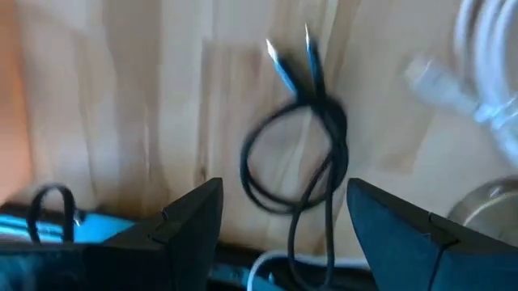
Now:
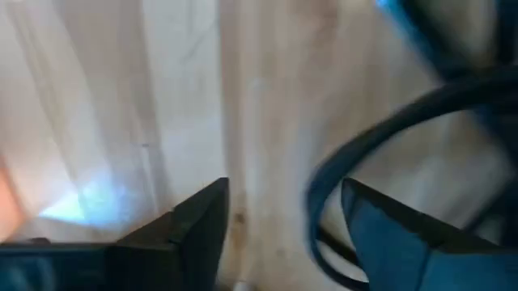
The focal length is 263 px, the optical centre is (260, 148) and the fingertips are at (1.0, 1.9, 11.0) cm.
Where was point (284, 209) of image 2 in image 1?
[229, 165]
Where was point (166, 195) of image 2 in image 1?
[156, 155]
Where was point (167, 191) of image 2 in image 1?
[157, 152]
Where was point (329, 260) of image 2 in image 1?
[254, 195]
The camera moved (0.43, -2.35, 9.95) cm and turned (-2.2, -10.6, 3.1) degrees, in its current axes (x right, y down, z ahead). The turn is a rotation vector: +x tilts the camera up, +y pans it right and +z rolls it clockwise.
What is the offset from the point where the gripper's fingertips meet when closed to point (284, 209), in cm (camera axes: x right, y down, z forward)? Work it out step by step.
In image 1: (229, 165)
Lens distortion: small
Corrected for the turn = (229, 165) rotated by (2.2, 10.6, -3.1) degrees = (279, 155)
Shift in y = 155 − 209 = -54 px
Pixels from centre = 155 − 148 = 7 px
Depth = (focal length × move down − pixels from centre × move ahead) ÷ shift = (263 × (-2.35) − 7 × 9.95) ÷ (-54) = (-618.05 − 69.65) ÷ (-54) = -687.7 ÷ (-54) = 12.7 cm
Right of the camera = (x − centre x) × depth ÷ focal length = (284 − 260) × 12.7 ÷ 263 = 1.2 cm
Down from the camera = (y − centre y) × depth ÷ focal length = (209 − 148) × 12.7 ÷ 263 = 2.9 cm
Offset = (right, down, depth) − fingertips = (1.2, 2.9, 12.7) − (1.0, 1.9, 11.0) = (0.2, 1.0, 1.7) cm
Would closing now pinch that exact spot? maybe
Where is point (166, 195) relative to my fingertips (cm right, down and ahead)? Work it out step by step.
In image 1: (156, 155)
Lens distortion: small
Corrected for the turn = (156, 155) rotated by (2.2, 10.6, -3.1) degrees = (209, 149)
Shift in y = 149 − 195 = -46 px
Pixels from centre = 149 − 148 = 1 px
Depth = (focal length × move down − pixels from centre × move ahead) ÷ shift = (263 × (-2.35) − 1 × 9.95) ÷ (-46) = (-618.05 − 9.95) ÷ (-46) = -628 ÷ (-46) = 13.7 cm
Right of the camera = (x − centre x) × depth ÷ focal length = (166 − 260) × 13.7 ÷ 263 = -4.9 cm
Down from the camera = (y − centre y) × depth ÷ focal length = (195 − 148) × 13.7 ÷ 263 = 2.4 cm
Offset = (right, down, depth) − fingertips = (-4.9, 2.4, 13.7) − (1.0, 1.9, 11.0) = (-5.9, 0.5, 2.7) cm
Would closing now pinch that exact spot? no
